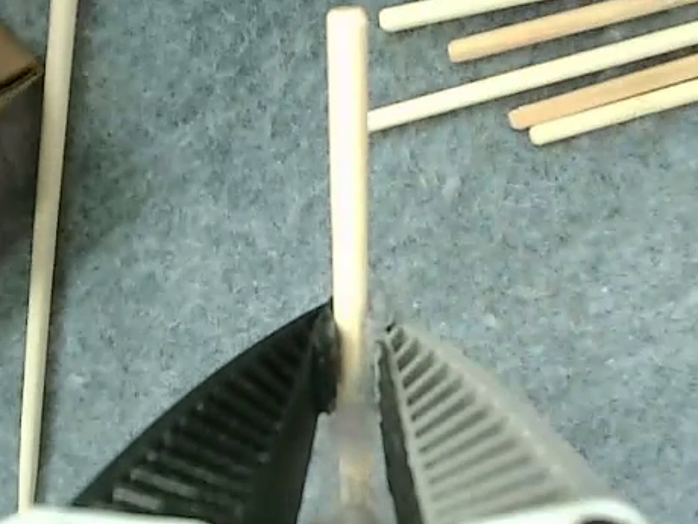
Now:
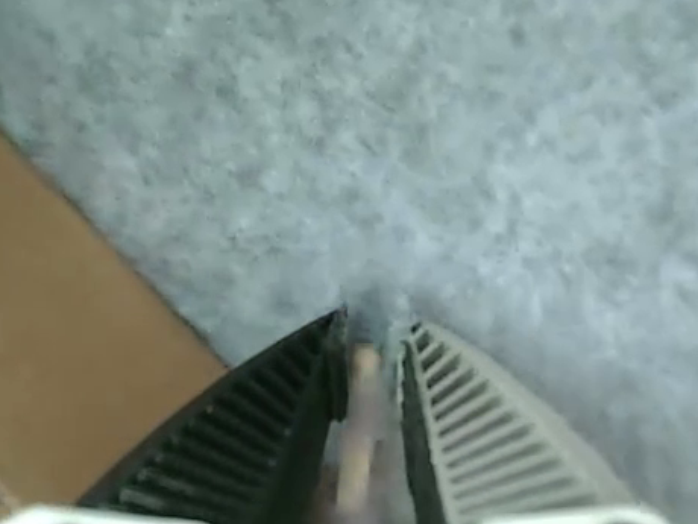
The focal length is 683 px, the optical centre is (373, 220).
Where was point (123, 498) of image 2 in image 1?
on the gripper
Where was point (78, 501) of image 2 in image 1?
on the gripper
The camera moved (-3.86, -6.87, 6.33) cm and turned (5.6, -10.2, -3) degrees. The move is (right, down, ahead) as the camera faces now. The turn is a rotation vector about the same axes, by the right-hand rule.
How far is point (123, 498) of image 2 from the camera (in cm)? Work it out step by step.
Match in image 1: it moves with the camera, so can't triangulate
Estimated depth ≈ 8.0 cm
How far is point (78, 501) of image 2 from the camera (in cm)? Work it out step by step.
Match in image 1: it moves with the camera, so can't triangulate
Estimated depth ≈ 8.2 cm
